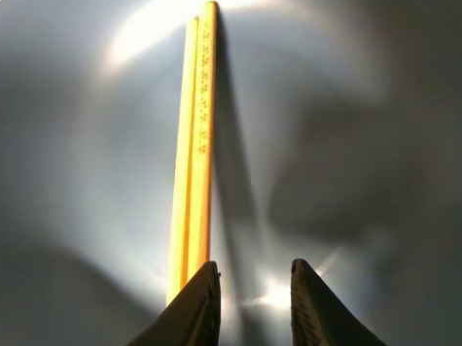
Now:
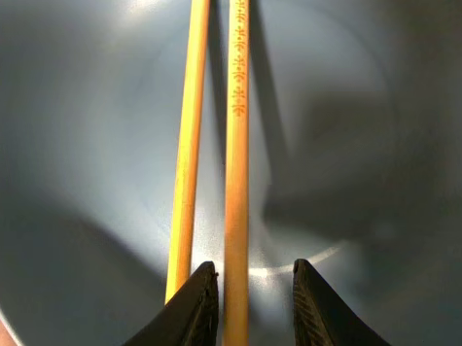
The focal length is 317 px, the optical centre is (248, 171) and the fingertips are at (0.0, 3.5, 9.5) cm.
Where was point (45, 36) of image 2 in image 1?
[34, 86]
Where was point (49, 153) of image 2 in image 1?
[39, 196]
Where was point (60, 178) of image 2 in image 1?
[51, 220]
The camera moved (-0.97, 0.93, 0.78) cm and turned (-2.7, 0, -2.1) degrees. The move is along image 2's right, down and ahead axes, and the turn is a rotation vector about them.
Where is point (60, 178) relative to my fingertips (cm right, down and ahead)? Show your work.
In image 1: (51, 220)
Lens distortion: small
Corrected for the turn = (51, 220) rotated by (2.7, 0, 2.1) degrees = (51, 198)
Disparity in y = 198 - 178 = 20 px
Pixels from centre = 198 - 171 = 27 px
Depth = (focal length · move down - pixels from centre · move ahead) / disparity = (317 · 0.93 - 27 · 0.78) / 20 = (294.81 - 21.06) / 20 = 273.75 / 20 = 13.7 cm
Right of the camera = (x - centre x) · depth / focal length = (60 - 248) · 13.7 / 317 = -8.1 cm
Down from the camera = (y - centre y) · depth / focal length = (178 - 171) · 13.7 / 317 = 0.3 cm
From the fingertips = (right, down, depth) - fingertips = (-8.1, 0.3, 13.7) - (0.0, 3.5, 9.5) = (-8.1, -3.2, 4.2) cm
Between the fingers? no
